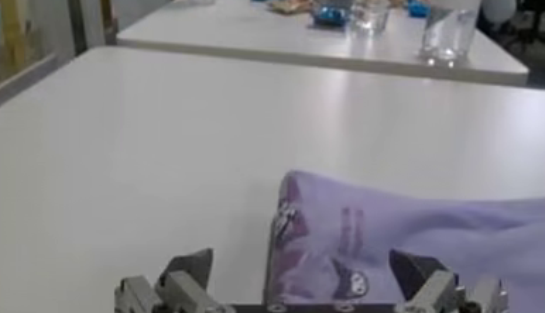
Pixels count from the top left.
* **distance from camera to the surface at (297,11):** 86 centimetres.
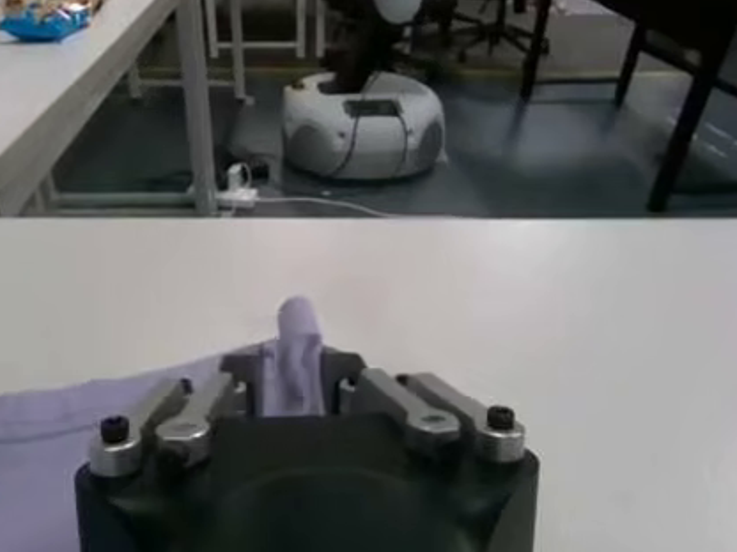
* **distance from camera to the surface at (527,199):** 208 centimetres.
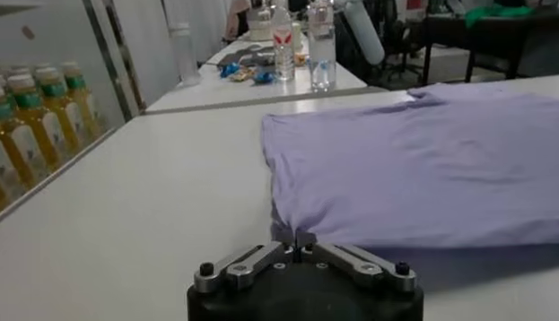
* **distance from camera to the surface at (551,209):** 29 centimetres.
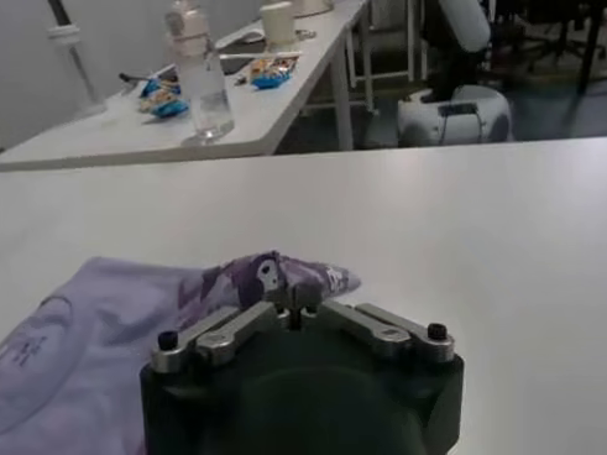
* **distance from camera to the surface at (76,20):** 191 centimetres.
